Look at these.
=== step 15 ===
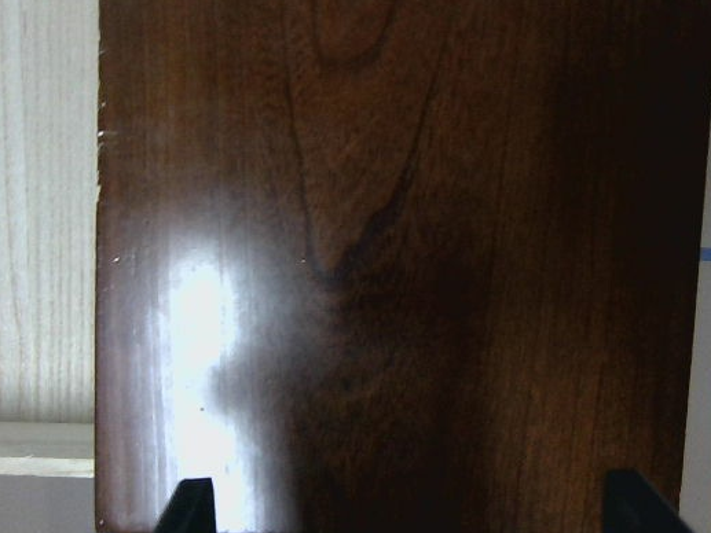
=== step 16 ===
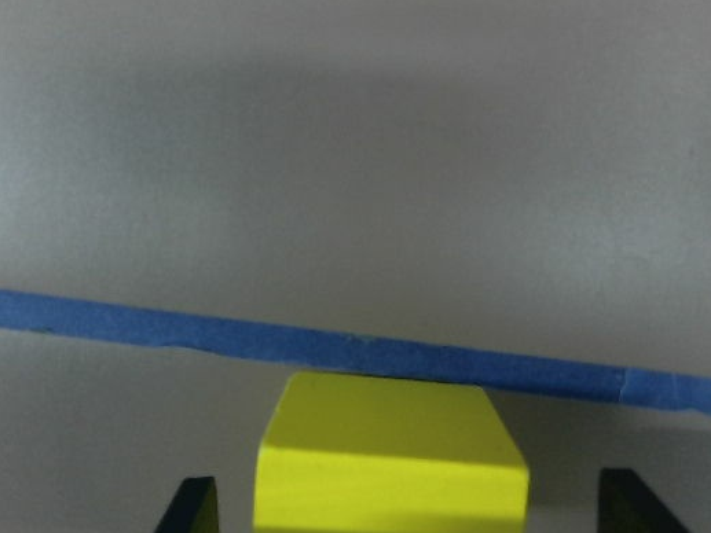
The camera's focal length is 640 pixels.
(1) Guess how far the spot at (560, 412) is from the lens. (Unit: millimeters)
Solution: 175 millimeters.
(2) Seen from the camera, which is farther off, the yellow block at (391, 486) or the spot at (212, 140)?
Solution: The spot at (212, 140).
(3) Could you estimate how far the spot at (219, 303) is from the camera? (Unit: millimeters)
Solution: 173 millimeters.
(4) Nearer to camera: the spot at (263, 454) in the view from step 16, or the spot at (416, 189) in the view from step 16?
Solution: The spot at (263, 454) in the view from step 16.
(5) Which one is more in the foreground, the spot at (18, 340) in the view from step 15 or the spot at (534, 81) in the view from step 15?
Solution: The spot at (534, 81) in the view from step 15.
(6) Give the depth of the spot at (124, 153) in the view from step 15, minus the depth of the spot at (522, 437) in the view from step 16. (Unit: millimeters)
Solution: 70 millimeters.
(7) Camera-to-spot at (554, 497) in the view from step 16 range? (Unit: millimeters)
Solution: 178 millimeters.
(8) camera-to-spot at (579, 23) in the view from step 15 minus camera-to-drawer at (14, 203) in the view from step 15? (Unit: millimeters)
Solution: -218 millimeters.
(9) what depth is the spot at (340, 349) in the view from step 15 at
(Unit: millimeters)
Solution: 250 millimeters.
